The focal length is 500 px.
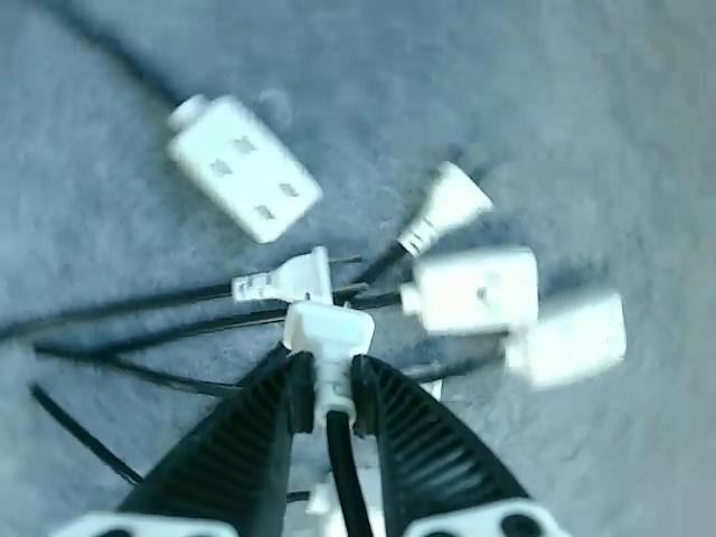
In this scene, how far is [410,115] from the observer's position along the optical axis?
0.211 metres

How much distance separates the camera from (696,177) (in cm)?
25.0

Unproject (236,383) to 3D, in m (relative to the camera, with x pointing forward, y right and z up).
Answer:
(0.212, -0.056, -0.048)

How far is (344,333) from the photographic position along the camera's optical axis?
0.437 feet

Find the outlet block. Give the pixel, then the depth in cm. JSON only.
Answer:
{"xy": [244, 168], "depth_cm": 18.1}

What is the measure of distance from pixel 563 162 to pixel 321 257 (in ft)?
0.393

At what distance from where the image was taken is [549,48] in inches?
8.74

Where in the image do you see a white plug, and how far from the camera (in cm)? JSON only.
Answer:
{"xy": [327, 333], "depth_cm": 13.3}

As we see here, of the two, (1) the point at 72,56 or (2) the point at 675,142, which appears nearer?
(1) the point at 72,56

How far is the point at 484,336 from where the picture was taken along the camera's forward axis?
0.237m

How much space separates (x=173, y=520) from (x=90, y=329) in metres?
0.141

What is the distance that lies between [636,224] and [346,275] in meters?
0.145

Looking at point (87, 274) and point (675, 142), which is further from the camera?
point (675, 142)

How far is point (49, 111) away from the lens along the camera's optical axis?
0.178 meters

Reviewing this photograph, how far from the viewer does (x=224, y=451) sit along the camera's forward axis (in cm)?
9.0

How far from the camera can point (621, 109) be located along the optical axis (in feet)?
0.771

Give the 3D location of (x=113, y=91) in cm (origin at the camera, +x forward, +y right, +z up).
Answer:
(18.3, -9.3, 6.4)

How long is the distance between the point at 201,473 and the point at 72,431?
0.477 feet

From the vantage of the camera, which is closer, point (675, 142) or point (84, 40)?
point (84, 40)
